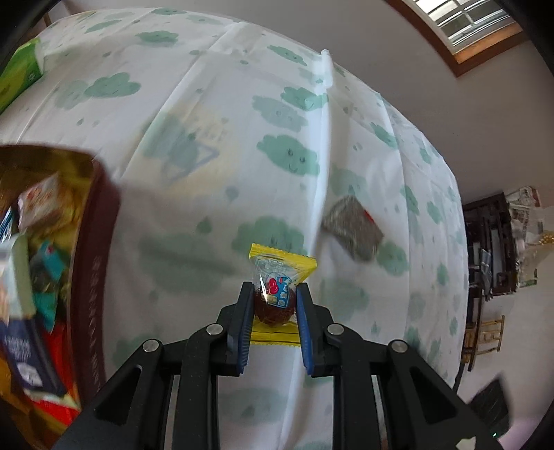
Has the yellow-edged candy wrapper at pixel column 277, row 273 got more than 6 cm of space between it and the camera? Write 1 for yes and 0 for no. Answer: 1
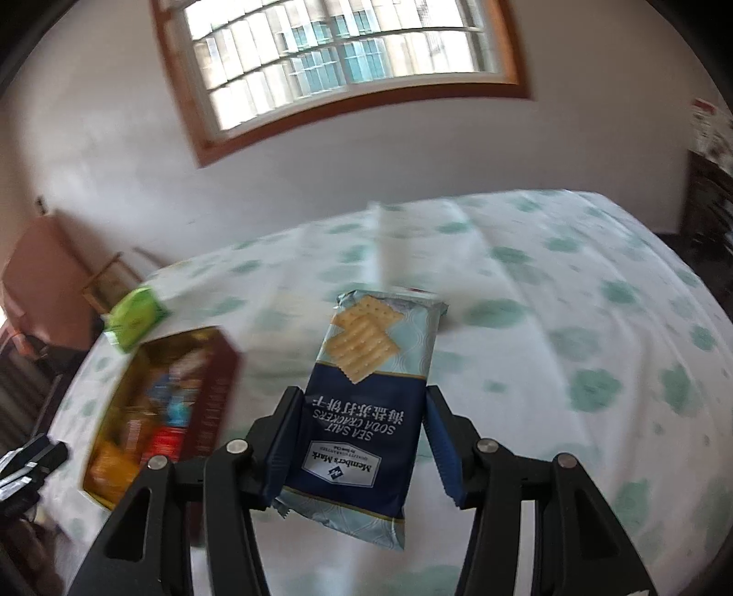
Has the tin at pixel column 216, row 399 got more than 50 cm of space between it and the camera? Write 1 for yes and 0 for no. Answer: 0
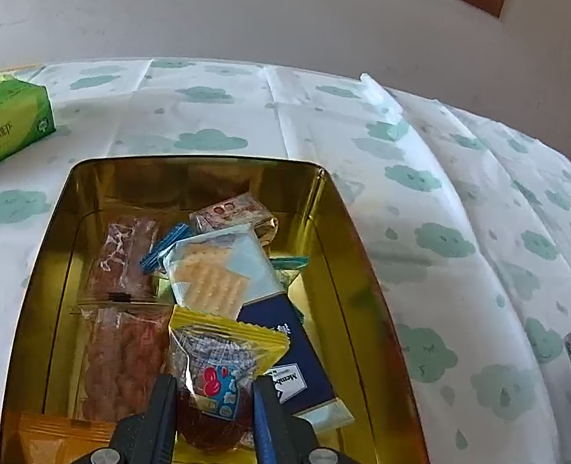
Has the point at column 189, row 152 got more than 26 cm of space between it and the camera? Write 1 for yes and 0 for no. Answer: 1
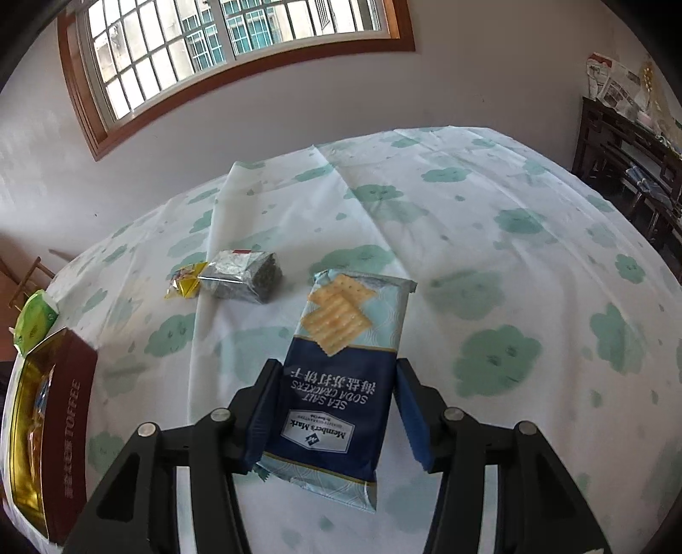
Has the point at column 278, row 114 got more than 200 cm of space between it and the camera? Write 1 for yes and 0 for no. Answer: 0
